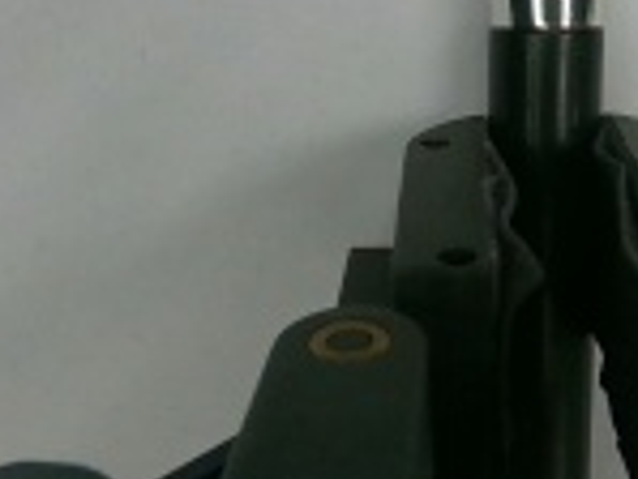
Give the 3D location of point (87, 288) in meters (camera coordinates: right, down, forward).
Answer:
(-0.026, 0.006, 0.114)

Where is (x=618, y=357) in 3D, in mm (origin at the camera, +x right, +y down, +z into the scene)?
(29, 12, 87)

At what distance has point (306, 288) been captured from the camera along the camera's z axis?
4.44 inches

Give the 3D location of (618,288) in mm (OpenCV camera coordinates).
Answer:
(29, 5, 85)

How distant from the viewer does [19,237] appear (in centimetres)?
11.3

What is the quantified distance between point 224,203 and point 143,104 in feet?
0.05

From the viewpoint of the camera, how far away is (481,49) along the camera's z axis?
10.4 centimetres

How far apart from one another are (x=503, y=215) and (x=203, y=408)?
4.8 centimetres

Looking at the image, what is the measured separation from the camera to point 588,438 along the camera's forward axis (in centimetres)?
9.9

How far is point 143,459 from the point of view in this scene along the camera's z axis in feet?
0.39

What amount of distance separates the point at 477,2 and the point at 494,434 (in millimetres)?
49

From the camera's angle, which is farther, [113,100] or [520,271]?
[113,100]

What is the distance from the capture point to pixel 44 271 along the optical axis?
0.374 feet

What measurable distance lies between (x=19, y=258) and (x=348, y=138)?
0.04m

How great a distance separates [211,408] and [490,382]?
47mm

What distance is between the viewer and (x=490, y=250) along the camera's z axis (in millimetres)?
77

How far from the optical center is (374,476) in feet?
0.20

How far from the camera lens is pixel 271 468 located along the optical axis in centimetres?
6.2

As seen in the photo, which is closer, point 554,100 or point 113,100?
point 554,100
